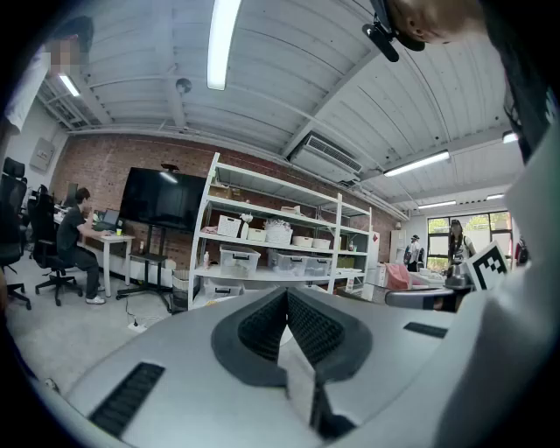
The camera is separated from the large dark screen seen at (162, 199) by 4.2 feet.
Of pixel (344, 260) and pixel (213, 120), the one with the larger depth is pixel (344, 260).
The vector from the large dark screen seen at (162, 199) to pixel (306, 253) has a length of 7.9 feet.
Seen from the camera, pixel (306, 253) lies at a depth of 8.0 feet.
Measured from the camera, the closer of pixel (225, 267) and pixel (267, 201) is pixel (225, 267).
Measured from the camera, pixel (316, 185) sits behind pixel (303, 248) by 3.2 feet.
